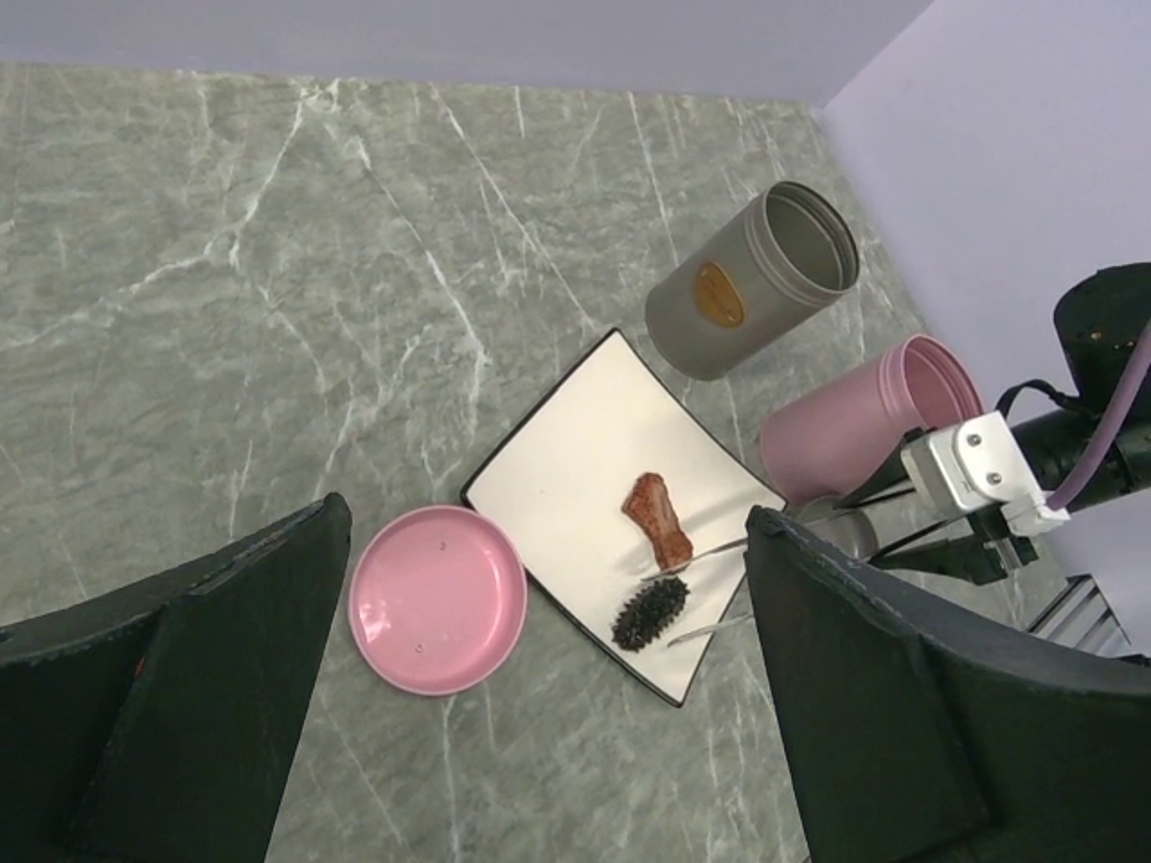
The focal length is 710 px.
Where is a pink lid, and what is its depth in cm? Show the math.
Position in the image: (436, 599)
Edge pixels: (437, 506), (437, 694)
Size in the image = 694 − 506 = 188 px
True size ≈ 11.4 cm
Depth = focal length × true size / size in the image = 710 × 11.4 / 188 = 43.1 cm
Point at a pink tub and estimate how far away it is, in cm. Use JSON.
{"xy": [873, 423], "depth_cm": 55.8}
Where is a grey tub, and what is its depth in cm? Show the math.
Position in the image: (756, 277)
Edge pixels: (662, 355), (839, 214)
Size in the image = √((839 − 662)² + (355 − 214)²) = 226 px
True size ≈ 18.7 cm
Depth = focal length × true size / size in the image = 710 × 18.7 / 226 = 58.7 cm
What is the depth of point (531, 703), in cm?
46.0
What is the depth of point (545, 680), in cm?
47.1
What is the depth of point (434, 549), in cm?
45.0
